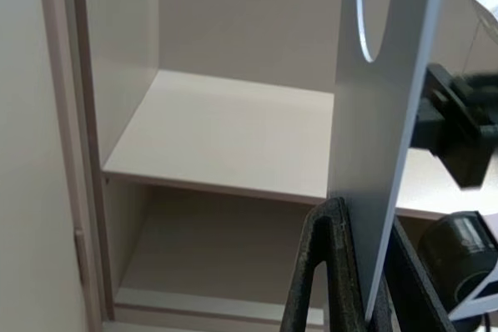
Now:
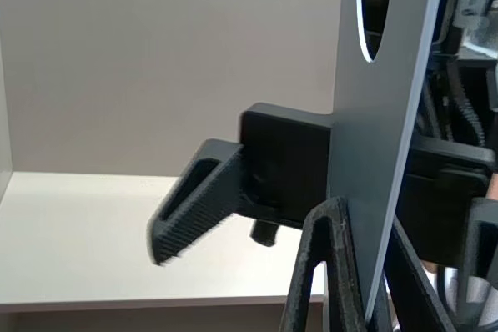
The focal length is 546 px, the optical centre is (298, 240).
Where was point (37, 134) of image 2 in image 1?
[183, 37]
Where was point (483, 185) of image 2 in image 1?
moved
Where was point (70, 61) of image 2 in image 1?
out of view
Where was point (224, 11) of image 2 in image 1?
out of view
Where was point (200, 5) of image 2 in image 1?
out of view
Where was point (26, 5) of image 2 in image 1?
out of view
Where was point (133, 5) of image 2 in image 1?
out of view
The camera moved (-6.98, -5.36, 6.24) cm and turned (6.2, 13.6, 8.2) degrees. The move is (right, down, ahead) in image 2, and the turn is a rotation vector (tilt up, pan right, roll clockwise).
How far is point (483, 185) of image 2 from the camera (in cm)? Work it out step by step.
Match in image 1: it moved, so can't triangulate
Estimated depth ≈ 22.8 cm
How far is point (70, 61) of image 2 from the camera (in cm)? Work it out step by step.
Match in image 1: out of view, so can't triangulate
Estimated depth ≈ 108.5 cm
